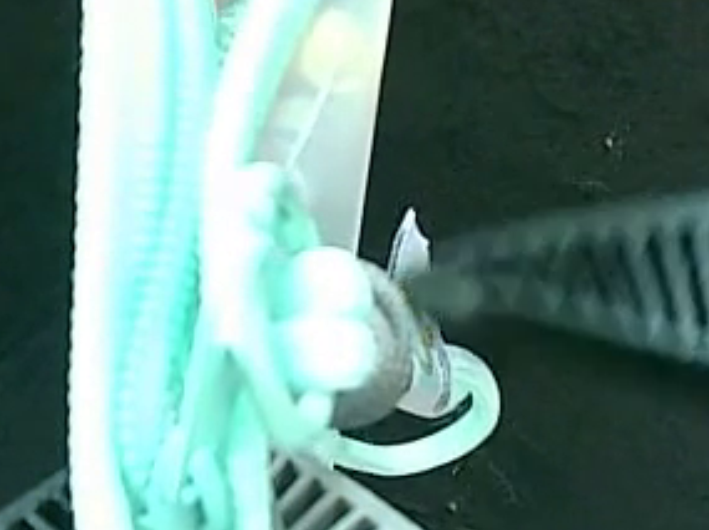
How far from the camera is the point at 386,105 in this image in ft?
1.018

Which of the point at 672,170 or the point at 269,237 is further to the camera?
the point at 672,170

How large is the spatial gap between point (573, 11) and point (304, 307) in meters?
0.226

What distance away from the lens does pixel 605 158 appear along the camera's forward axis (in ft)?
0.991

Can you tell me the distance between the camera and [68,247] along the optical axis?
31.6 cm

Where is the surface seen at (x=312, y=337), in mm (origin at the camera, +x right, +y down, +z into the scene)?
(-4, 7, 103)

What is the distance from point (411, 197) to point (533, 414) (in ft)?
0.216

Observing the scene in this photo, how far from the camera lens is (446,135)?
1.009 feet

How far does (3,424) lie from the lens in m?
0.310

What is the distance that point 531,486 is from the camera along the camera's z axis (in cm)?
29.2

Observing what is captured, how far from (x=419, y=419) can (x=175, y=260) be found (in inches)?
7.99

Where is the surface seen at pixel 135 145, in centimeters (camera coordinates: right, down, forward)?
(-2.0, -1.1, 10.0)

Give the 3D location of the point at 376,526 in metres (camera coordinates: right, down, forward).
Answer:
(0.002, 0.025, 0.108)

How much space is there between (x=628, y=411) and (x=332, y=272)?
0.669ft

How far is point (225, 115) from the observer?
0.327 ft

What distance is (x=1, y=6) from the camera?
12.91 inches

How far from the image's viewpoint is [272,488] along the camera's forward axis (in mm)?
112

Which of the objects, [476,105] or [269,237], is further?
[476,105]

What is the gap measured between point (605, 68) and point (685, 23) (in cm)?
2.3

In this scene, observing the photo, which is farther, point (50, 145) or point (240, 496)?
point (50, 145)

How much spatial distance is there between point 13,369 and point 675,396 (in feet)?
0.588
